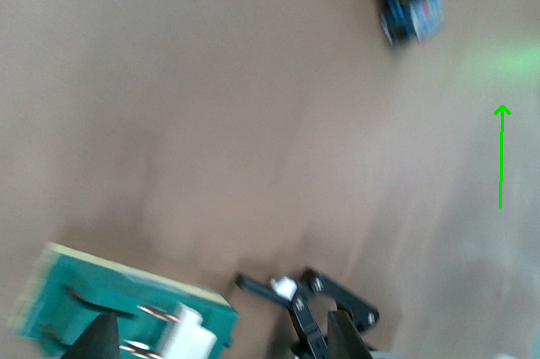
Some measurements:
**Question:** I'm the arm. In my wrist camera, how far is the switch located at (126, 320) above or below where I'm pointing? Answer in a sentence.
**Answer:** Nudge it 0.8 centimetres down.

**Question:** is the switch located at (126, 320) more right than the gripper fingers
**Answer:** no

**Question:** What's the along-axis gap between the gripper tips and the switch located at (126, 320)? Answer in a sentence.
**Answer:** It's 1.4 centimetres.

